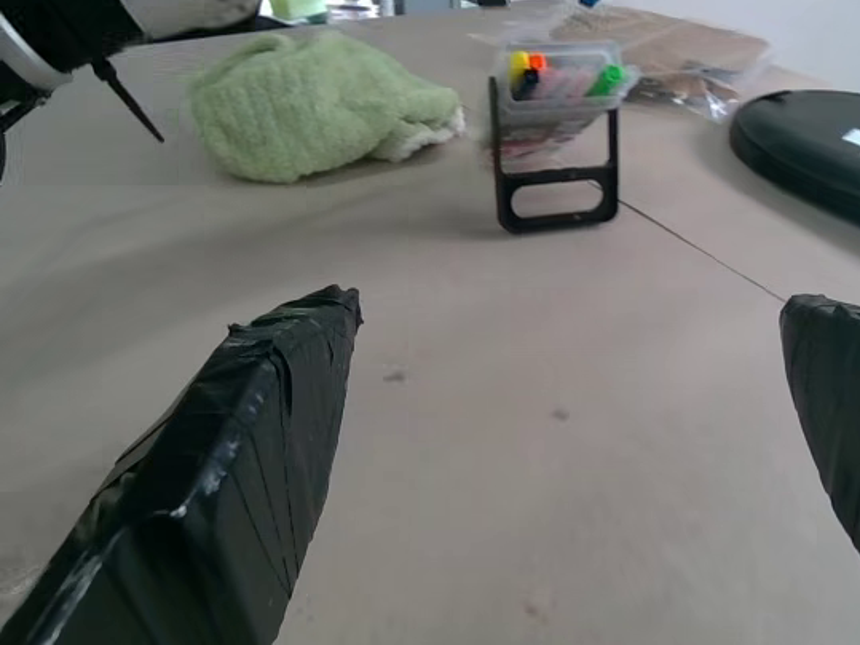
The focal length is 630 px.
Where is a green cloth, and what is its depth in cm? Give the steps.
Position in the image: (289, 109)
Edges: (198, 124), (420, 79)
Span in the image = √((420 - 198)² + (124 - 79)²) = 227 px
Real span ≈ 15.0 cm
Depth = focal length × real span / span in the image = 630 × 15.0 / 227 = 41.6 cm
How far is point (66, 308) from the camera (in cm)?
28.9
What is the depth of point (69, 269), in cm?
31.4
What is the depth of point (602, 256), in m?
0.339
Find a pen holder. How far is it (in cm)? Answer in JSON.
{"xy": [603, 174], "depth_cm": 36.0}
